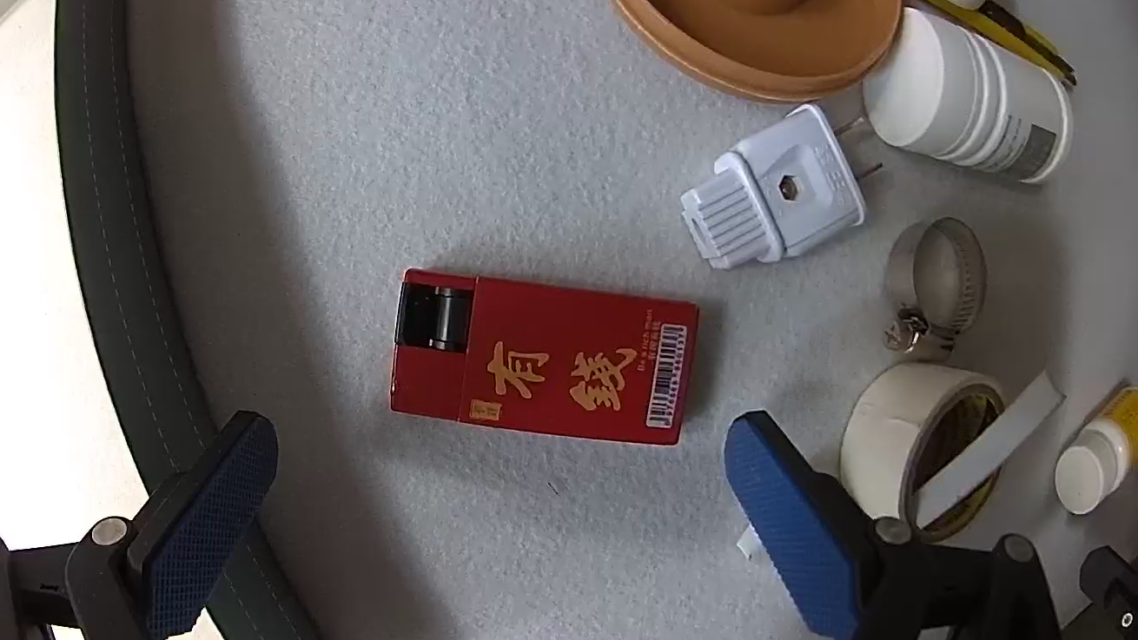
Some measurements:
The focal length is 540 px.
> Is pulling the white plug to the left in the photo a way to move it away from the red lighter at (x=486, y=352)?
no
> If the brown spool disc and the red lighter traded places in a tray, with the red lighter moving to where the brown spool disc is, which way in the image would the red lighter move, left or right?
right
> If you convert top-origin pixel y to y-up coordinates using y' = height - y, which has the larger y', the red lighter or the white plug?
the white plug
